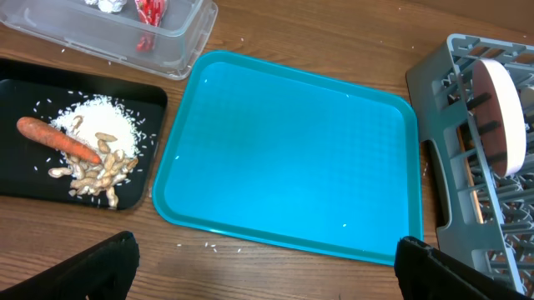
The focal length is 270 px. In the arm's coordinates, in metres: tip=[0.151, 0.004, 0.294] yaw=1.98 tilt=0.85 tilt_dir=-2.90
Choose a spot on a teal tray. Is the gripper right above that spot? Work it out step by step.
Teal tray: pixel (288, 173)
Where the gripper would land: (224, 254)
Gap right in the image ≈ 0.091 m
Gap up in the image ≈ 0.121 m
Image right, in the arm's axes = (cos(yaw), sin(yaw)) = (cos(1.98), sin(1.98)) = (-0.398, 0.917)
Image up, in the arm's axes = (-sin(yaw), cos(yaw)) = (-0.917, -0.398)
Move = gap right × image right + gap up × image up = 0.091 × (-0.398, 0.917) + 0.121 × (-0.917, -0.398) = (-0.147, 0.035) m
Target = tip + move = (0.151, 0.004) + (-0.147, 0.035) = (0.004, 0.039) m
Distance to move = √((-0.147)² + 0.035²) = 0.151 m
Lined up (within 0.02 m)? 0.151 ≥ 0.02, so no
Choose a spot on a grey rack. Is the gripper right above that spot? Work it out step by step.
Grey rack: pixel (485, 237)
Where the gripper would land: (224, 254)
Gap right in the image ≈ 0.343 m
Gap up in the image ≈ 0.024 m
Image right, in the arm's axes = (cos(yaw), sin(yaw)) = (cos(1.98), sin(1.98)) = (-0.398, 0.917)
Image up, in the arm's axes = (-sin(yaw), cos(yaw)) = (-0.917, -0.398)
Move = gap right × image right + gap up × image up = 0.343 × (-0.398, 0.917) + 0.024 × (-0.917, -0.398) = (-0.159, 0.305) m
Target = tip + move = (0.151, 0.004) + (-0.159, 0.305) = (-0.008, 0.309) m
Distance to move = √((-0.159)² + 0.305²) = 0.344 m
Lined up (within 0.02 m)? 0.344 ≥ 0.02, so no
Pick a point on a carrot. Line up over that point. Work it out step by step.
Carrot: pixel (32, 127)
Where the gripper would land: (224, 254)
Gap right in the image ≈ -0.264 m
Gap up in the image ≈ 0.153 m
Image right, in the arm's axes = (cos(yaw), sin(yaw)) = (cos(1.98), sin(1.98)) = (-0.398, 0.917)
Image up, in the arm's axes = (-sin(yaw), cos(yaw)) = (-0.917, -0.398)
Move = gap right × image right + gap up × image up = -0.264 × (-0.398, 0.917) + 0.153 × (-0.917, -0.398) = (-0.035, -0.303) m
Target = tip + move = (0.151, 0.004) + (-0.035, -0.303) = (0.116, -0.299) m
Distance to move = √((-0.035)² + (-0.303)²) = 0.305 m
Already lined up (within 0.02 m)? 0.305 ≥ 0.02, so no
